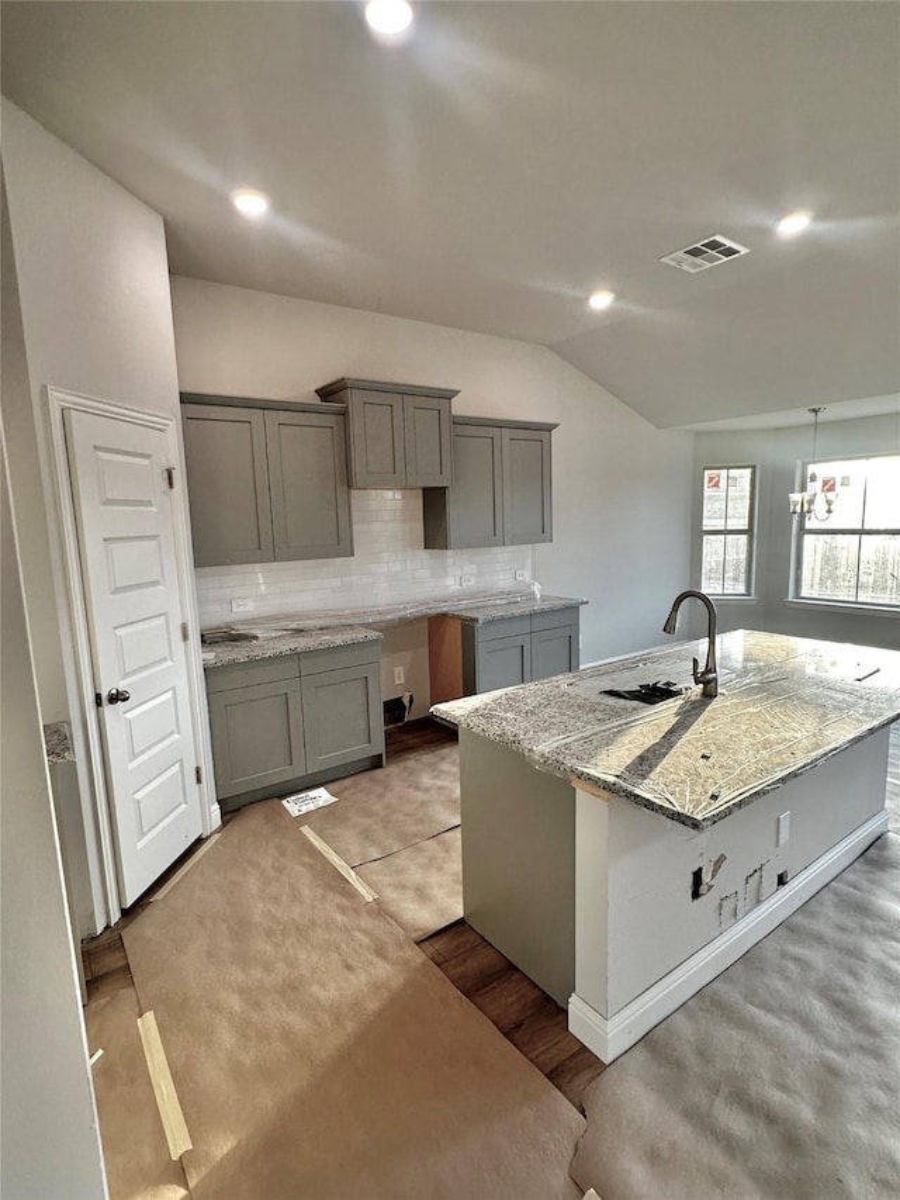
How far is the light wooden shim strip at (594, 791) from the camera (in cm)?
159.0
